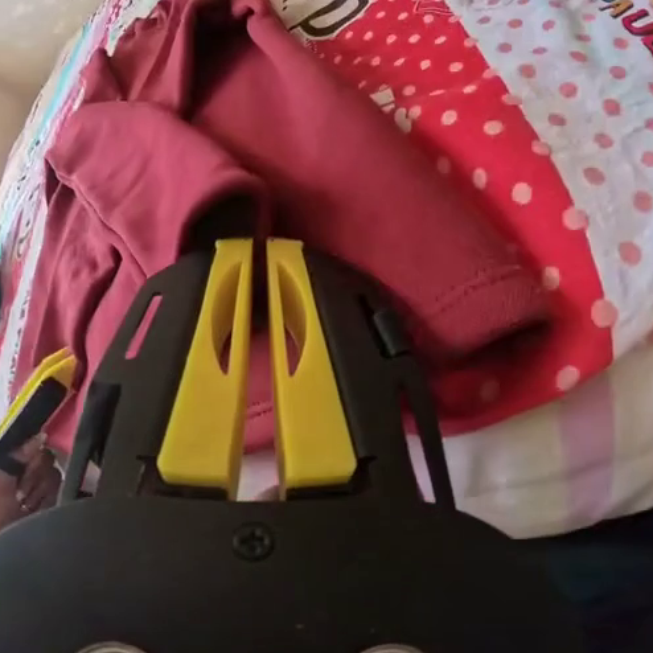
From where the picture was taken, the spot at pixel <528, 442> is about 134 mm away.
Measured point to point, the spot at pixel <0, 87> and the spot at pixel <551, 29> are 2417 mm apart.
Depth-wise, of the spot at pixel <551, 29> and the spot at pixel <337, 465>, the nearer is the spot at pixel <337, 465>.
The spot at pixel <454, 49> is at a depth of 170 mm.
